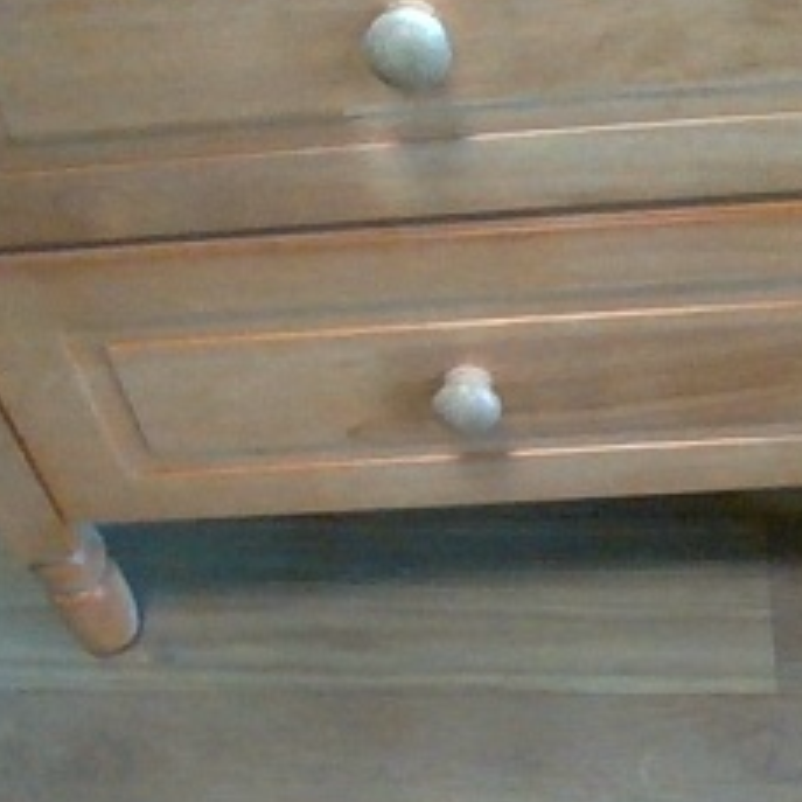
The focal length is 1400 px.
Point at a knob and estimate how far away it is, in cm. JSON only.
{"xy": [408, 47], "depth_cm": 40.2}
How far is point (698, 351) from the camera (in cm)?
52.1
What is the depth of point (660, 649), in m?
0.67
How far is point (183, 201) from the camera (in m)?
0.47
